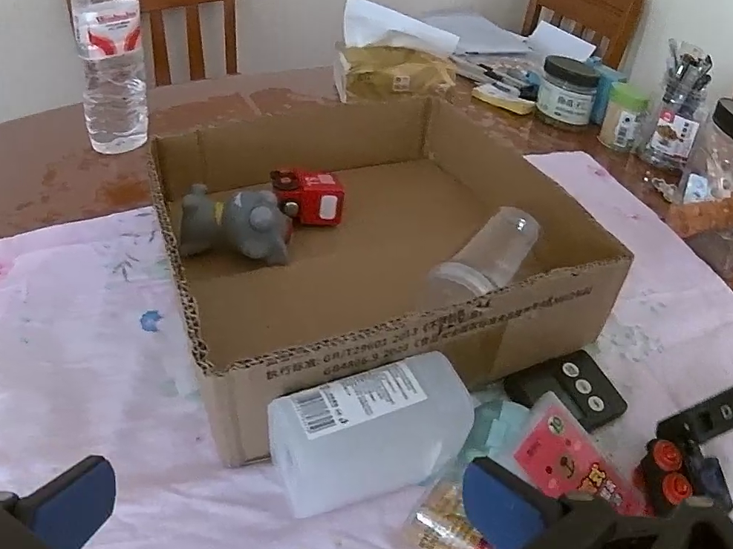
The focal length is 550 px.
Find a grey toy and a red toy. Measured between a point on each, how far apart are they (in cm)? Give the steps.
Grey toy: at (248, 222), depth ≈ 34.4 cm
Red toy: at (310, 196), depth ≈ 37.8 cm
Difference across the image ≈ 4.8 cm
Depth difference = 37.8 − 34.4 = 3.4 cm
Total distance = √(difference across the image² + depth difference²) = √(4.8² + 3.4²) = 5.9 cm
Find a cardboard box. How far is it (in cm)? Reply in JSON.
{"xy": [421, 176], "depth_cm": 45.8}
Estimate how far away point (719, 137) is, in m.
0.348
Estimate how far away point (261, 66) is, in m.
1.294
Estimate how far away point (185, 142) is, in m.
0.398
